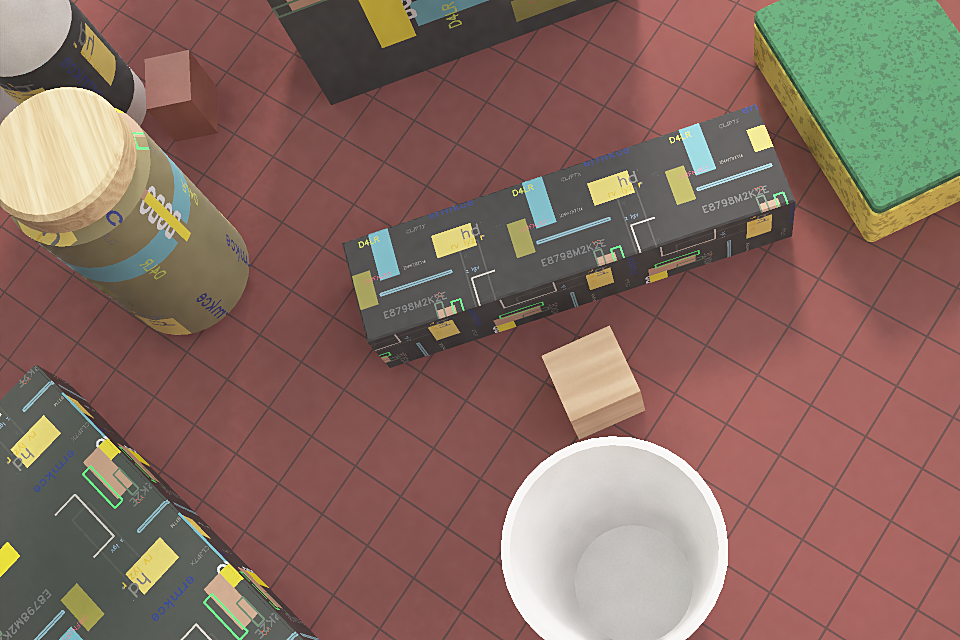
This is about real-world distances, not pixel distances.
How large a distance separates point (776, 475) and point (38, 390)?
1.046 ft

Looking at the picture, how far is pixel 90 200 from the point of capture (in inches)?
18.53

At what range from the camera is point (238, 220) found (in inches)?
23.99

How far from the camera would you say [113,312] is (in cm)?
60.6

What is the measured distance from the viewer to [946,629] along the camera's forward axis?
49.3 cm

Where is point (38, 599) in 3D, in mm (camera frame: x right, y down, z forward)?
(-183, 116, 532)

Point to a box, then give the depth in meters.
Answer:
(571, 237), 0.533 meters

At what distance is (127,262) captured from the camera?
0.51m

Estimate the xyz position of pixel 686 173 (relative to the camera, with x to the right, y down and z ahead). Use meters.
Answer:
(0.086, -0.061, 0.533)

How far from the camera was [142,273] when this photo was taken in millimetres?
522

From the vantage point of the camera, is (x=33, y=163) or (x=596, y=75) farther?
(x=596, y=75)

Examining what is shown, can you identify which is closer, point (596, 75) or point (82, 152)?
point (82, 152)

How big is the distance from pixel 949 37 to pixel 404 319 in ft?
0.83

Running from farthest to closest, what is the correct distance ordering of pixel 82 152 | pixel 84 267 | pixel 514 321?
pixel 514 321
pixel 84 267
pixel 82 152

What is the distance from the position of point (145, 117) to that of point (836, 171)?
333 millimetres

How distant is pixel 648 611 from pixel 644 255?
0.14m

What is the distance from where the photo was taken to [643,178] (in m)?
0.54

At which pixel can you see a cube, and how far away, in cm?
(594, 382), 51.9 cm

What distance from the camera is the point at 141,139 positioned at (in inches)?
19.51
